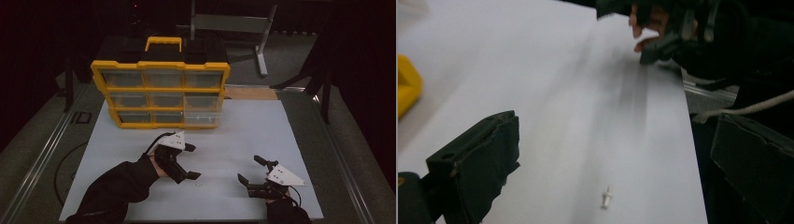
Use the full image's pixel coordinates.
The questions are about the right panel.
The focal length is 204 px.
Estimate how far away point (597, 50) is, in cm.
35.2
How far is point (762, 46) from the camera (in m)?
0.296
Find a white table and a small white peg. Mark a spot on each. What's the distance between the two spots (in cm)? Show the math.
White table: at (585, 93), depth ≈ 28.5 cm
Small white peg: at (606, 196), depth ≈ 20.2 cm
Offset in the image plane ≈ 11.3 cm
Depth offset = 28.5 - 20.2 = 8.3 cm
Total distance = sqrt(offset in the image plane^2 + depth offset^2) = sqrt(11.3^2 + 8.3^2) = 14.0 cm
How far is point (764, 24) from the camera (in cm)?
29.1
